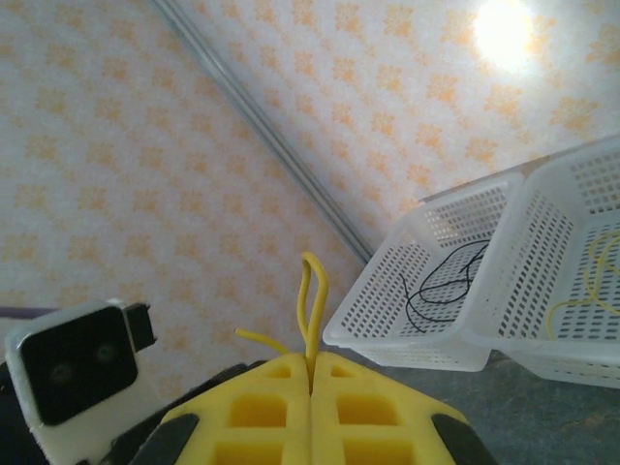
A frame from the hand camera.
1. Relative to the camera, is the spot at pixel x=116, y=348 nearer than the spot at pixel x=435, y=16? Write 1 for yes and 0 for no.
1
2. Report the depth value at the spot at pixel x=262, y=233. I need it in mm. Tell me briefly.
Looks like 890 millimetres.
3. Is the spot at pixel x=339, y=93 nearer to the camera than the spot at pixel x=222, y=141, or the other way round? Tell me briefly.
Pretty sure it's the spot at pixel x=339, y=93.
4. how far away is the spot at pixel x=142, y=127 from the camera in this shot
I need it in mm. Tell me briefly.
Around 790 millimetres.
